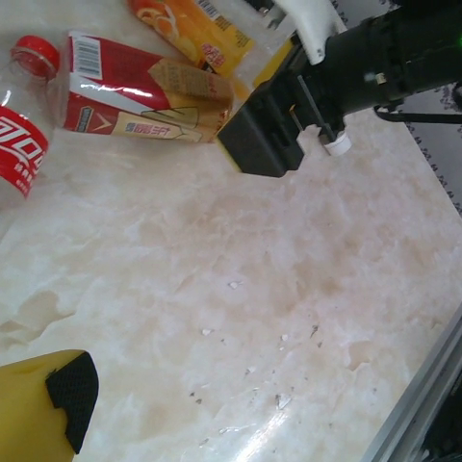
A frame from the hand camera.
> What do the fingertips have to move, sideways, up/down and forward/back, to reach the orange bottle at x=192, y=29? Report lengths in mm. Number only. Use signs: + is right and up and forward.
-89, +91, +349
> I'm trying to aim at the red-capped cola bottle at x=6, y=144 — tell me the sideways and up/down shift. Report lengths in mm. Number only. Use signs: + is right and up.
-173, +20
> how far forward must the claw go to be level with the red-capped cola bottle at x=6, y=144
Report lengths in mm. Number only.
163
